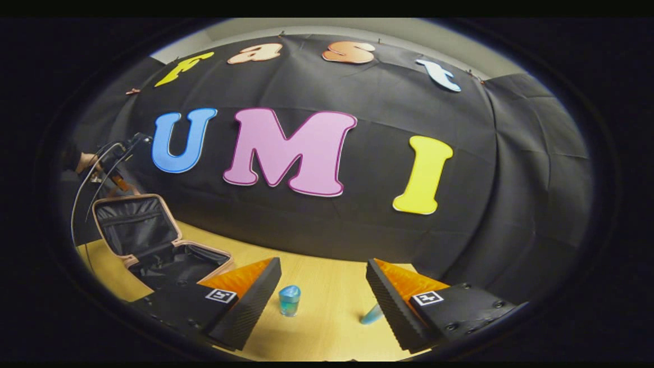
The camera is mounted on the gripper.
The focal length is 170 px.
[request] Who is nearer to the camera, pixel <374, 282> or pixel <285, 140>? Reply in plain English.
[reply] It's pixel <374, 282>.
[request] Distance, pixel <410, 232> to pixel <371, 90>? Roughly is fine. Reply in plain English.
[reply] About 534mm, straight-line.
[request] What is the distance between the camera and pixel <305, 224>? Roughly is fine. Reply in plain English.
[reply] That's 504mm.
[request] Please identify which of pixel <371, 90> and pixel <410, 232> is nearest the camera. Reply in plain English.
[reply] Pixel <371, 90> is in front.
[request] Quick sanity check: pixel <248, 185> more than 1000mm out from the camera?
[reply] No
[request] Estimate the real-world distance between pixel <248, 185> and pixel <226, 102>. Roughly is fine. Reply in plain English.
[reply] Just about 347mm.
